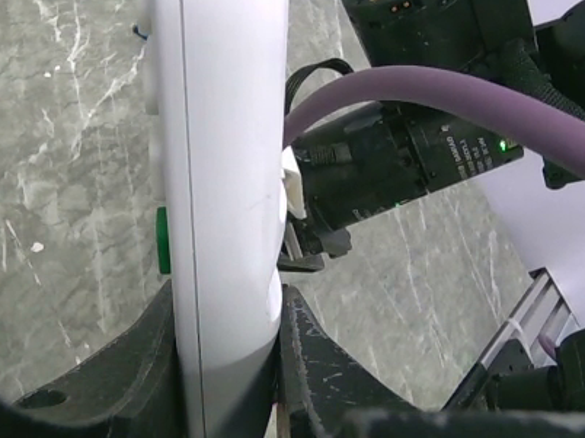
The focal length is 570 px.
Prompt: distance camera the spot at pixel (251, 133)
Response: 77mm

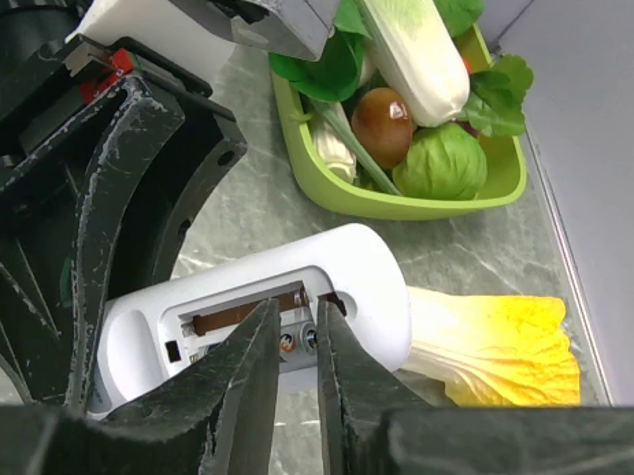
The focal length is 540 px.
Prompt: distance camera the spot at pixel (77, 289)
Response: 168mm

